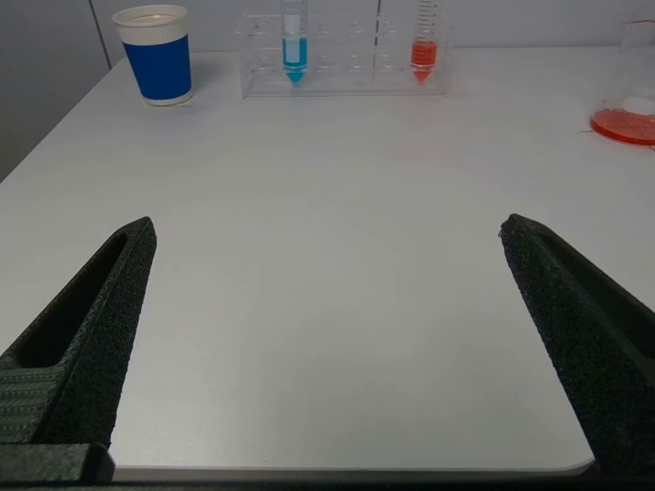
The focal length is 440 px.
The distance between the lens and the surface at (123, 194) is 370mm.
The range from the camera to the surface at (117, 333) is 90mm.
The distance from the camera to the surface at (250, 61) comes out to 518mm.
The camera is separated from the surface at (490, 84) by 550mm.
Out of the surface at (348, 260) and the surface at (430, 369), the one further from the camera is the surface at (348, 260).
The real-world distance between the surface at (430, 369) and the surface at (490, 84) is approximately 426mm.
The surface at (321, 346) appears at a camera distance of 259mm.
